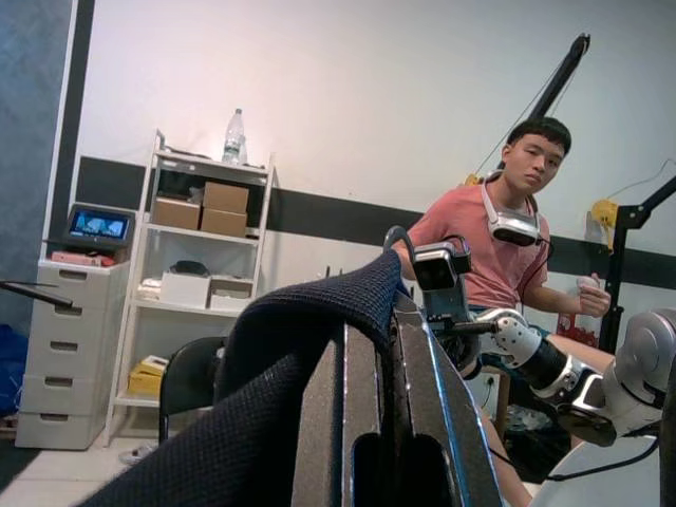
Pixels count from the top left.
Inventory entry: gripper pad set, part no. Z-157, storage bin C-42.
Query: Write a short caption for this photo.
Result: A robot gripper holds dark fabric while a person in a pink shirt looks on.
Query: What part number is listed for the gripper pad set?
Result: Z-157
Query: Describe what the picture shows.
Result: In a room with white walls and a dark stripe, a gripper pinches a piece of dark cloth in front of a person in a pink shirt, a white robot arm, a shelf of boxes and a set of drawers.
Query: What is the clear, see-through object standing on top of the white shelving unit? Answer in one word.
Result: Bottle
Query: Which lies at the greater depth: the spot at pixel (x=425, y=394) or the spot at pixel (x=509, y=166)?
Result: spot at pixel (x=509, y=166)
Query: Estimate the true distance between the spot at pixel (x=616, y=383) and the seated person seen at (x=507, y=254). Use centimeters. Leave out the unit.
Result: 73.8
Query: Would you say the spot at pixel (x=471, y=232) is behind the spot at pixel (x=360, y=439), depth-wise, from the camera's view?
Result: Yes
